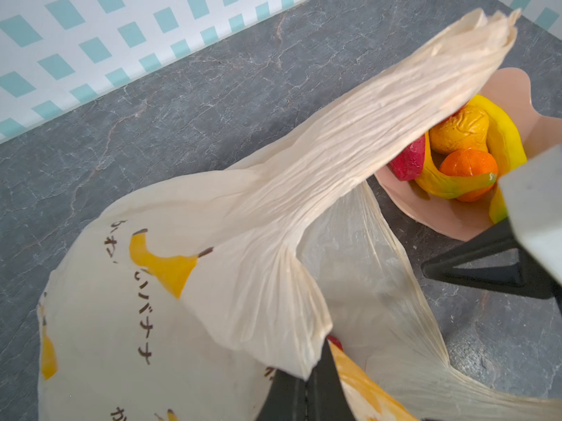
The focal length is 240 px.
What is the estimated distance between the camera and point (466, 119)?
0.270m

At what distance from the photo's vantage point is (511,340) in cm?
23.0

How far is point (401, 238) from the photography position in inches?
11.08

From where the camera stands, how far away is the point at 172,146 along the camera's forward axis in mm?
369

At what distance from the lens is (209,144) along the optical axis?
0.364 meters

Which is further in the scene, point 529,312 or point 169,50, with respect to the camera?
point 169,50

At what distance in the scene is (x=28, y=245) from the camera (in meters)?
0.337

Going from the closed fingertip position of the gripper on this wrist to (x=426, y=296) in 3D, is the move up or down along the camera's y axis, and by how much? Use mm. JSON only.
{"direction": "down", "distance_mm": 43}

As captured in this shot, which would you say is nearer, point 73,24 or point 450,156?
point 450,156

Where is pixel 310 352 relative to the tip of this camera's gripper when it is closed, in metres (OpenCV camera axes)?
(0.000, -0.007, -0.022)

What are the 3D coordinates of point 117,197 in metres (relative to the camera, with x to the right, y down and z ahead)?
(-0.224, -0.018, 0.349)

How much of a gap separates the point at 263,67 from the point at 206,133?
0.154 m

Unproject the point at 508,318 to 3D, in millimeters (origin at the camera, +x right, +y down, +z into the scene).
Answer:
(249, 111, 237)

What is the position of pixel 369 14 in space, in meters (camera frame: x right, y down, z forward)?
(0.175, -0.360, 0.438)

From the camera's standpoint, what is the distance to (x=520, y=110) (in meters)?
0.277

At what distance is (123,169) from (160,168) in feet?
0.176

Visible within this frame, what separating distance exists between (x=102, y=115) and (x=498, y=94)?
0.591 metres

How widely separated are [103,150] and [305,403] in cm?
43.9

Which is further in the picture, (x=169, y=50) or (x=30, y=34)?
(x=169, y=50)

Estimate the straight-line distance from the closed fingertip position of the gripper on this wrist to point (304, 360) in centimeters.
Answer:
2.5

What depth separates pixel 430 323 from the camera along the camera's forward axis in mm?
258

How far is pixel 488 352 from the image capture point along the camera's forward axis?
0.754ft

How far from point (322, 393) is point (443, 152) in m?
0.332

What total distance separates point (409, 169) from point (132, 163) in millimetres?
384

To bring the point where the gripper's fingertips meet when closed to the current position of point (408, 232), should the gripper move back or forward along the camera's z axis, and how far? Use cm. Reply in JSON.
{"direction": "forward", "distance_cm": 18.7}

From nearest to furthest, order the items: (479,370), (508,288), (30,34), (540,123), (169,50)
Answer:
(508,288) < (479,370) < (540,123) < (30,34) < (169,50)

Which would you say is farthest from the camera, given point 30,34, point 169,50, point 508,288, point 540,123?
point 169,50
